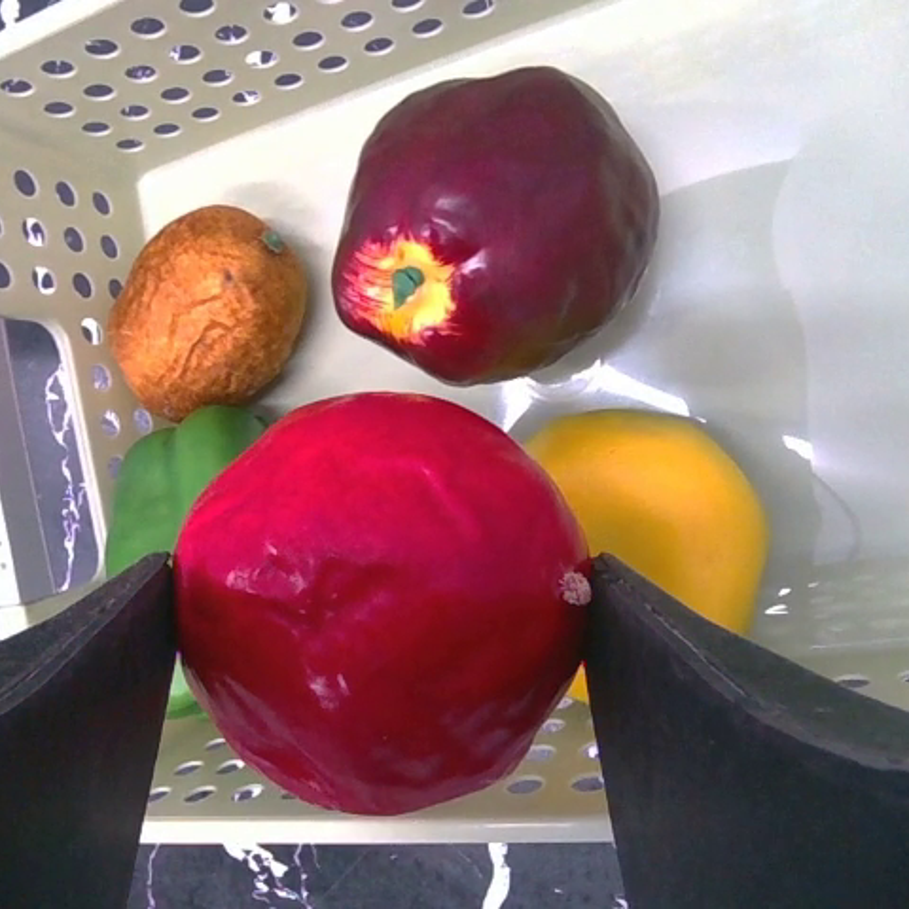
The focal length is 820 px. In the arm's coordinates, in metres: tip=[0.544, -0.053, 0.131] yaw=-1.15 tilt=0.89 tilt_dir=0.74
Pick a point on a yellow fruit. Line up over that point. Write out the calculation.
Yellow fruit: at (665, 506)
Spot straight below the gripper: (381, 567)
Gap right in the picture ~ 0.047 m
Gap up in the picture ~ 0.007 m
Picture right, in the arm's axes = (cos(yaw), sin(yaw)) = (cos(-1.15), sin(-1.15)) = (0.408, -0.913)
Picture up, in the arm's axes = (-sin(yaw), cos(yaw)) = (0.913, 0.408)
Move = gap right * picture right + gap up * picture up = 0.047 * (0.408, -0.913) + 0.007 * (0.913, 0.408) = (0.026, -0.040) m
New position = tip + move = (0.544, -0.053) + (0.026, -0.040) = (0.570, -0.093) m
Distance to move = sqrt(0.026**2 + (-0.040)**2) = 0.048 m
Already lined up (within 0.02 m)? 0.048 >= 0.02, so no
